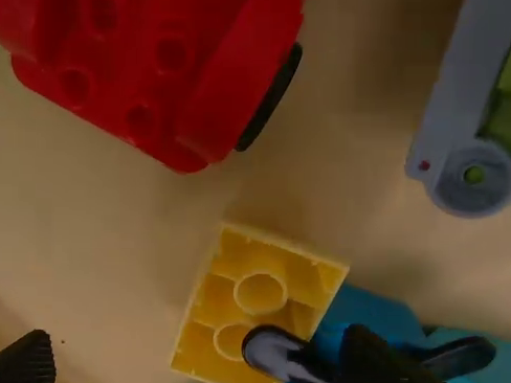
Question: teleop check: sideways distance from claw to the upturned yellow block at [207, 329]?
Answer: 3 mm to the right.

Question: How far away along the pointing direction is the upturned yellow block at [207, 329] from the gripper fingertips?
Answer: 17 mm.

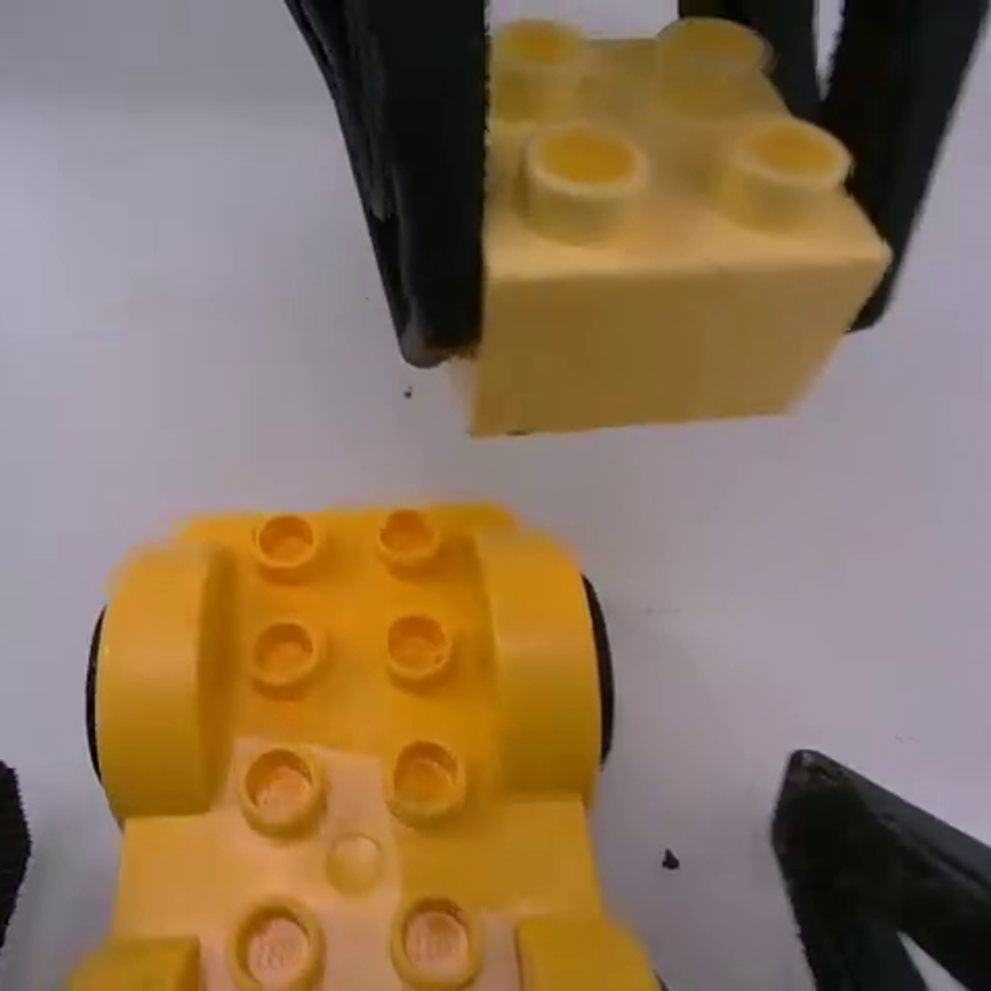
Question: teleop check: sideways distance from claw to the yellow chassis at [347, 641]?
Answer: 6 mm to the left.

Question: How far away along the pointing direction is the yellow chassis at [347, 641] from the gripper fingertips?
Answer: 14 mm.

